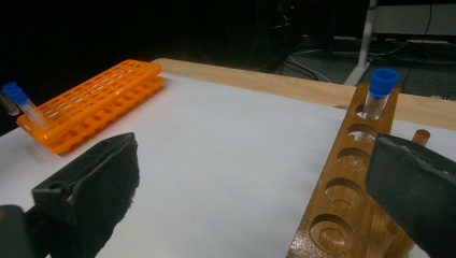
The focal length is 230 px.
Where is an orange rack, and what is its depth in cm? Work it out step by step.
Location: (83, 110)
Edge pixels: (35, 139), (160, 71)
Span in pixels = √((160 - 35)² + (139 - 71)²) = 142 px
Real span ≈ 23.3 cm
Depth = focal length · real span / span in pixels = 230 · 23.3 / 142 = 37.7 cm
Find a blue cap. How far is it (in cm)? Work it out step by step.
Location: (385, 76)
Edge pixels: (375, 96), (389, 69)
Span in pixels = √((389 - 375)² + (96 - 69)²) = 30 px
Real span ≈ 2.2 cm
Depth = focal length · real span / span in pixels = 230 · 2.2 / 30 = 16.9 cm
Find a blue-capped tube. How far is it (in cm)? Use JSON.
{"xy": [13, 91], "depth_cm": 30.6}
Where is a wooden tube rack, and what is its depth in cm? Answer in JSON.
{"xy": [336, 233], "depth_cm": 13.0}
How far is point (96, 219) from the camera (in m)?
0.062
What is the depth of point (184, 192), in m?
0.276
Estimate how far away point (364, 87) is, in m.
0.225
